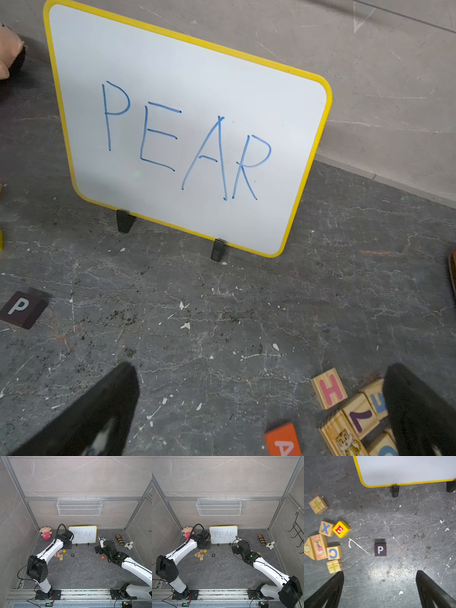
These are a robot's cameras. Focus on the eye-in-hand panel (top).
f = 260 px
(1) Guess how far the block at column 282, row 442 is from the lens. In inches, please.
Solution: ~9.8in
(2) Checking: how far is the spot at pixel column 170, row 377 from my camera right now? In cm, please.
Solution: ~29.2cm
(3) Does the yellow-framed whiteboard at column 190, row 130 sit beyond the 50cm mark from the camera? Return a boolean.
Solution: False
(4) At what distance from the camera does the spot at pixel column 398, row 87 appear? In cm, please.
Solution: ~37.4cm
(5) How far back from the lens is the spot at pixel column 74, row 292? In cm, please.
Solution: ~34.0cm
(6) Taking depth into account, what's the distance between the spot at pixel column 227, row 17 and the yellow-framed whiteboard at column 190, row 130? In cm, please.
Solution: ~23.8cm
